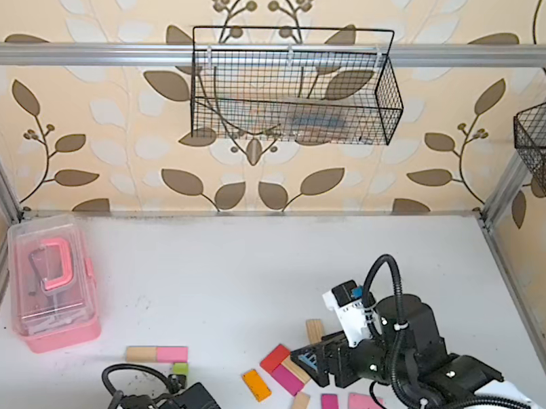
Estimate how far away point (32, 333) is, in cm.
93.9
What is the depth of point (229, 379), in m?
0.967
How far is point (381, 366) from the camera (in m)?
0.682
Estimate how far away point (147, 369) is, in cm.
83.0
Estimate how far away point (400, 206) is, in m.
1.254
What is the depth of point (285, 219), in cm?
123.9
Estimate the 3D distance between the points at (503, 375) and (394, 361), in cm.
12.1
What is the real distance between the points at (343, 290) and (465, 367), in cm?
18.9
